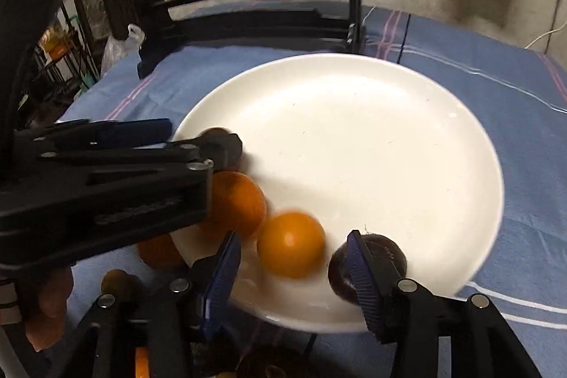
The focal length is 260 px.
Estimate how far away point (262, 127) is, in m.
0.232
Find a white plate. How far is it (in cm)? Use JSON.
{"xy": [356, 142], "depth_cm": 21.0}
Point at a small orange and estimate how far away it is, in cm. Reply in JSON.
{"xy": [291, 240], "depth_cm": 12.9}
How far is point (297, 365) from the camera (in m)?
0.102
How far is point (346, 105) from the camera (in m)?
0.237
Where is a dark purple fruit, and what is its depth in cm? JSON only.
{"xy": [382, 248], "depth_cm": 12.4}
